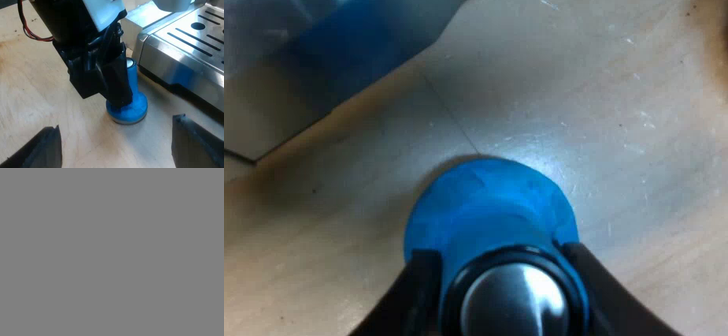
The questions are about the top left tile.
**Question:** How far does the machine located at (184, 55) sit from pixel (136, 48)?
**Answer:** 7.2 centimeters

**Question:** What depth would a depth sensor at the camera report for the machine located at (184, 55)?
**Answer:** 26.9 centimeters

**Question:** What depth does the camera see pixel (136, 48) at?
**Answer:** 31.7 centimeters

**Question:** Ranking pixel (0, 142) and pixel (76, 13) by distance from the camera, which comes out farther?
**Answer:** Pixel (0, 142)

